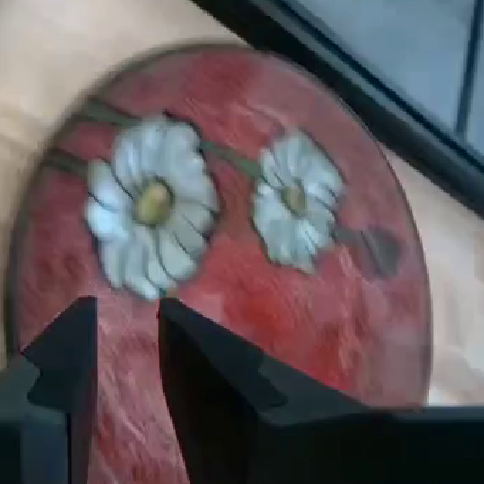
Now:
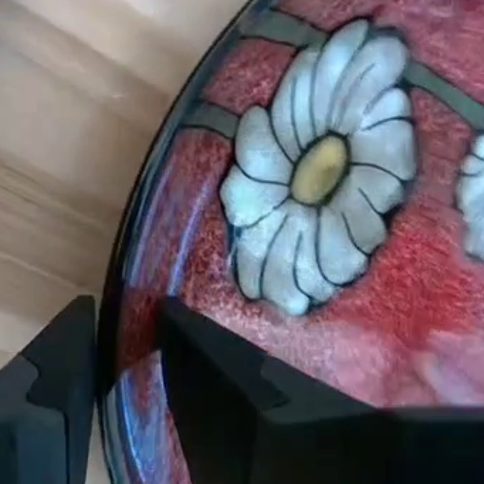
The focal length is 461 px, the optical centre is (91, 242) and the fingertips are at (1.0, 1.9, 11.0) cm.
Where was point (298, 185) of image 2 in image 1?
[139, 212]
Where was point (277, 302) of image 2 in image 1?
[136, 291]
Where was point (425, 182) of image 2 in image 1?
[228, 213]
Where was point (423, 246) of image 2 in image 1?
[235, 255]
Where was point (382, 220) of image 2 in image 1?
[203, 238]
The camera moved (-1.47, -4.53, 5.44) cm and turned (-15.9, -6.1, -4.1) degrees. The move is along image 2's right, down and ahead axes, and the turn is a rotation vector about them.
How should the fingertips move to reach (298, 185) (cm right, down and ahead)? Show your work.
Match in image 1: (139, 212)
Lens distortion: small
Corrected for the turn = (139, 212) rotated by (15.9, 6.1, 4.1) degrees = (201, 82)
Shift in y = 82 − 185 = -103 px
Pixels from centre = 82 − 242 = -160 px
Depth = (focal length × move down − pixels from centre × move ahead) / shift = (461 × (-4.53) − (-160) × 5.44) / (-103) = (-2088.33 − (-870.4)) / (-103) = -1217.93 / (-103) = 11.8 cm
Right of the camera = (x − centre x) × depth / focal length = (298 − 91) × 11.8 / 461 = 5.3 cm
Down from the camera = (y − centre y) × depth / focal length = (185 − 242) × 11.8 / 461 = -1.5 cm
From the fingertips = (right, down, depth) − fingertips = (5.3, -1.5, 11.8) − (1.0, 1.9, 11.0) = (4.3, -3.4, 0.8) cm
Between the fingers? no
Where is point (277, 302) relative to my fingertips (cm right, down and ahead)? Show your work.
Match in image 1: (136, 291)
Lens distortion: small
Corrected for the turn = (136, 291) rotated by (15.9, 6.1, 4.1) degrees = (188, 167)
Shift in y = 167 − 302 = -135 px
Pixels from centre = 167 − 242 = -75 px
Depth = (focal length × move down − pixels from centre × move ahead) / shift = (461 × (-4.53) − (-75) × 5.44) / (-135) = (-2088.33 − (-408)) / (-135) = -1680.33 / (-135) = 12.4 cm
Right of the camera = (x − centre x) × depth / focal length = (277 − 91) × 12.4 / 461 = 5.0 cm
Down from the camera = (y − centre y) × depth / focal length = (302 − 242) × 12.4 / 461 = 1.6 cm
From the fingertips = (right, down, depth) − fingertips = (5.0, 1.6, 12.4) − (1.0, 1.9, 11.0) = (4.0, -0.3, 1.4) cm
Between the fingers? maybe
